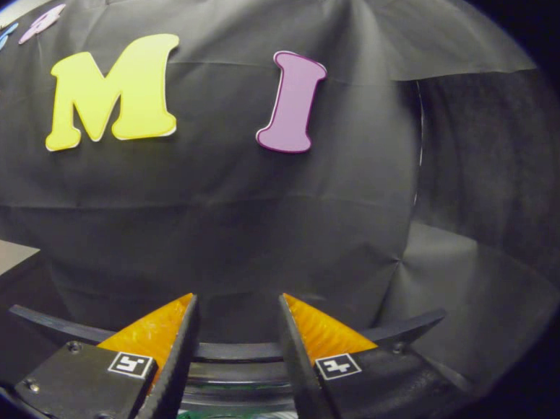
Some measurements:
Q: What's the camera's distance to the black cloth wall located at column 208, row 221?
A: About 54.5 centimetres
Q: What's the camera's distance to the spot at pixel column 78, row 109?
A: About 32.9 centimetres
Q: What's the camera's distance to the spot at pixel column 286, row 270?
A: About 66.0 centimetres
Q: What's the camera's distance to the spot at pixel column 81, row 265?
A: About 46.9 centimetres
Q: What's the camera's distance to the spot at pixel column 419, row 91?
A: About 45.9 centimetres
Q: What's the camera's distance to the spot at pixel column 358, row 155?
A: About 56.2 centimetres
